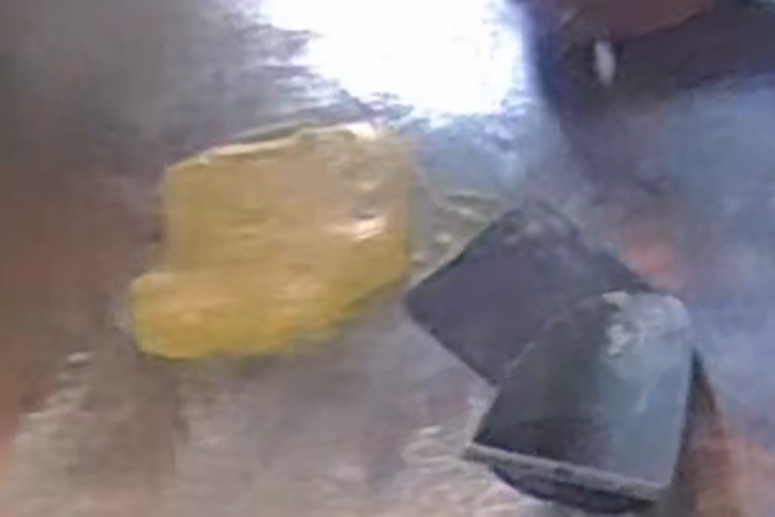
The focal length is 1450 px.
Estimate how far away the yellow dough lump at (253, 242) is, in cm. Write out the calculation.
Opposite edges: (139, 276), (407, 276)
Physical size ≈ 13.2 cm
Apparent size = 407 - 139 = 268 px
Distance = focal length · physical size / apparent size = 1450 · 13.2 / 268 = 71.4 cm
